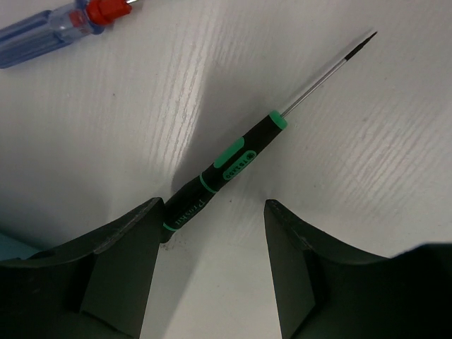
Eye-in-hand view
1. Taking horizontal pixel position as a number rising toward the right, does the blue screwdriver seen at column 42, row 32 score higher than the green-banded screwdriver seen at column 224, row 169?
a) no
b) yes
a
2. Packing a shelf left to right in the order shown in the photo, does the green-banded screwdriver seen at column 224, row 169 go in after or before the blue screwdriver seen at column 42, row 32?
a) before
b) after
b
